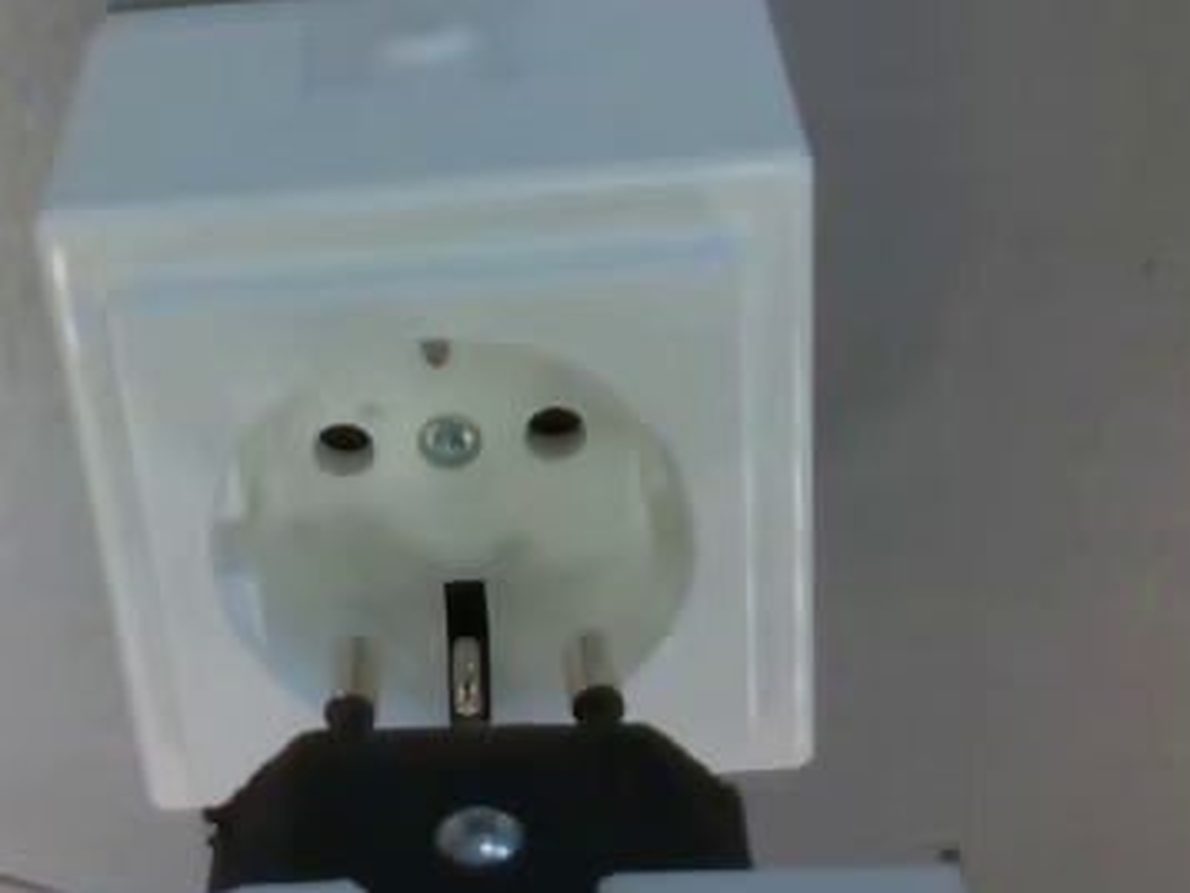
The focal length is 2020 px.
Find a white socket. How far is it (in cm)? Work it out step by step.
Pixel: (445, 211)
Edges: (76, 410), (807, 361)
Span in pixels = sqrt((807 - 76)**2 + (410 - 361)**2) = 733 px
Physical span ~ 5.9 cm
Depth = focal length * physical span / span in pixels = 2020 * 5.9 / 733 = 16.3 cm
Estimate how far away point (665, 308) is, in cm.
15.8
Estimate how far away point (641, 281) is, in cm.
15.7
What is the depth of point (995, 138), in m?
0.200
